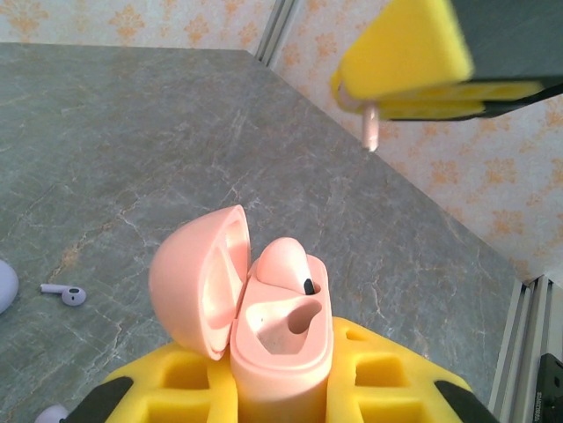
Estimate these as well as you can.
Relative to the camera, where is the pink earbud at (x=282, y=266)? Axes are x right, y down, z forward; units are centimeters.
Answer: (0.1, 1.3, 8.2)
If the camera's axes are x right, y down, z forward, what are the coordinates of the lid relative to the camera, in centimeters?
Answer: (-1.4, 0.9, 6.2)
